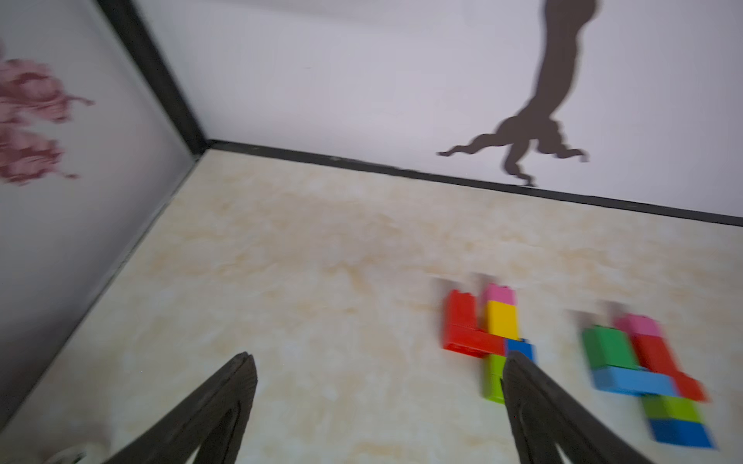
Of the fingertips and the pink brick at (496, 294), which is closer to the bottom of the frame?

The fingertips

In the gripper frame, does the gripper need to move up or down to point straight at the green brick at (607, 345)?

Down

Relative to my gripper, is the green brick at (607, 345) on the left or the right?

Right

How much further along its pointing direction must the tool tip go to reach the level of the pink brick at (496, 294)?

0.188 meters

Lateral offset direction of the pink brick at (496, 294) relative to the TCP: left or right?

Right

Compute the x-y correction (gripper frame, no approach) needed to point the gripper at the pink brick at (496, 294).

0.151 meters to the right, then 0.132 meters down

